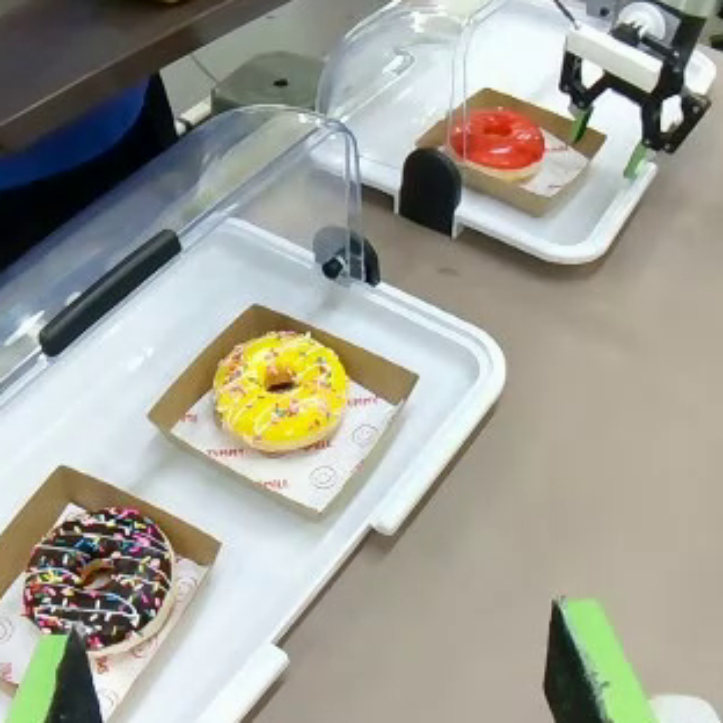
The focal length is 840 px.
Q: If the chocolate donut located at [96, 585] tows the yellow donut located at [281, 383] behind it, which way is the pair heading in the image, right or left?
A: left
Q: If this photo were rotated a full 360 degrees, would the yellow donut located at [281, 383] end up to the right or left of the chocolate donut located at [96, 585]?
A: right
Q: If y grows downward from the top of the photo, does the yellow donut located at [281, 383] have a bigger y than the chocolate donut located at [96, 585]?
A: no
